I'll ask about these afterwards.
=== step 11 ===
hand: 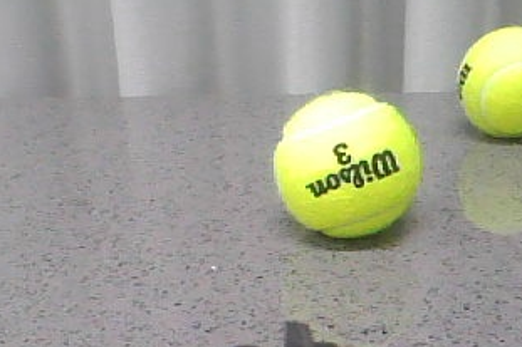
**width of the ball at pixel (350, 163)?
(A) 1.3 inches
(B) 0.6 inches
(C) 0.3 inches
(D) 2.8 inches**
D

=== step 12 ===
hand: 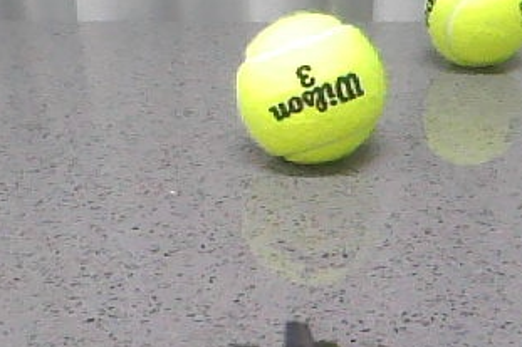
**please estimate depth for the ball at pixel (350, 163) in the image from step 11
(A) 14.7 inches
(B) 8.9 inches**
A

